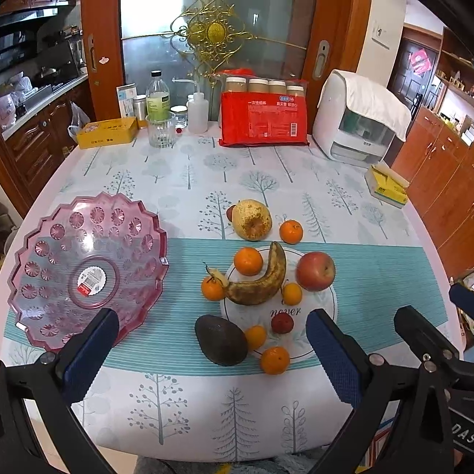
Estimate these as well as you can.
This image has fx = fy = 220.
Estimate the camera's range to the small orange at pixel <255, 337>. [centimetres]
~28.0 cm

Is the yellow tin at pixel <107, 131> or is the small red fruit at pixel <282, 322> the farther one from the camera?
the yellow tin

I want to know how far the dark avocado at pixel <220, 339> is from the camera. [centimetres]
~25.5 cm

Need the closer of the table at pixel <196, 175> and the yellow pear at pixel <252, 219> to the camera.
the yellow pear

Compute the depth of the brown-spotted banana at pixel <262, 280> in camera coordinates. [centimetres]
~31.9 cm

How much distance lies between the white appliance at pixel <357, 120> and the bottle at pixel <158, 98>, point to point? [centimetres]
~58.7 cm

